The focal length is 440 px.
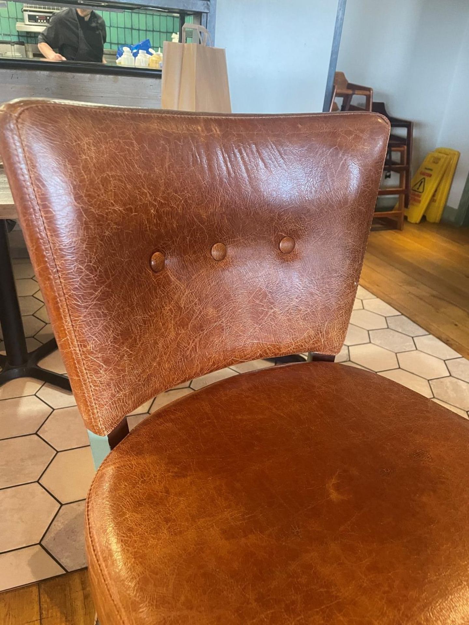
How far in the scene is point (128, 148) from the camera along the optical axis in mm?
539

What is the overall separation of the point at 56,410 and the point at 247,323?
0.91 metres

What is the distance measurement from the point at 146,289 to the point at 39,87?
54.6 inches

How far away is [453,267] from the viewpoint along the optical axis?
269cm

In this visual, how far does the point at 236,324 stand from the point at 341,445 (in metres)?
0.24

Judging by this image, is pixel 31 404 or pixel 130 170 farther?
pixel 31 404

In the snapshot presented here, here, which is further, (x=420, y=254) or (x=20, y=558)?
(x=420, y=254)

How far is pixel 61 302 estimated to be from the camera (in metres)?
0.52

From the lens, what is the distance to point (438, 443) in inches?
25.4

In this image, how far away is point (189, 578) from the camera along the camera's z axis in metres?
0.45

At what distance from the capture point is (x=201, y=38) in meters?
1.51

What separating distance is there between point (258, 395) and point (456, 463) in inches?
11.8

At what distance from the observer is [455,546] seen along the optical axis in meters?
0.51

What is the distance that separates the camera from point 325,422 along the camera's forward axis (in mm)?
668

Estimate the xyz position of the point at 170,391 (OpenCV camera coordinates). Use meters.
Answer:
(-0.22, 0.27, 1.51)

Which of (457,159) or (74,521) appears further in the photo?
(457,159)

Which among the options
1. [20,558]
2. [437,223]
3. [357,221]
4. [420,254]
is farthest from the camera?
[437,223]

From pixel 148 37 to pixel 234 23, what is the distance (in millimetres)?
753

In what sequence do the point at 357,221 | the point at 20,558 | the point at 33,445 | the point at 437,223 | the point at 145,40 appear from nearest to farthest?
1. the point at 357,221
2. the point at 20,558
3. the point at 33,445
4. the point at 145,40
5. the point at 437,223

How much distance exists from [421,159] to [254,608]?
12.6ft

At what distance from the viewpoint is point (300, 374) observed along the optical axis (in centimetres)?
78

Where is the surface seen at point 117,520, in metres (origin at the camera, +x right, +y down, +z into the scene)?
(-0.14, 0.24, 0.51)

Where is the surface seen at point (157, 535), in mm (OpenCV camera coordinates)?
(-87, 251, 496)
